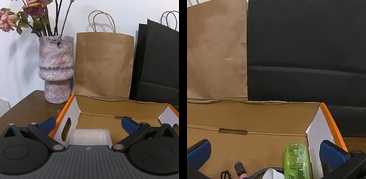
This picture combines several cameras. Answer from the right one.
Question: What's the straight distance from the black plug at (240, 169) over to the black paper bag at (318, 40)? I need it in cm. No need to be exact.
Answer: 23 cm.

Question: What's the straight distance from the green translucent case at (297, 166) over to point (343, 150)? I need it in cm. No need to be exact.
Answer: 10 cm.

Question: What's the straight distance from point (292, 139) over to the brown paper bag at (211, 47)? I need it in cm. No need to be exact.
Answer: 25 cm.

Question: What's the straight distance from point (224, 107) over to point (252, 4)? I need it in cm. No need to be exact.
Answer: 19 cm.

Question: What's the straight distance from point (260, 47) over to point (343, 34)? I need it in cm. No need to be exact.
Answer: 14 cm.

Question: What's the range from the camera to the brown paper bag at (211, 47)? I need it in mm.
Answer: 331 mm.

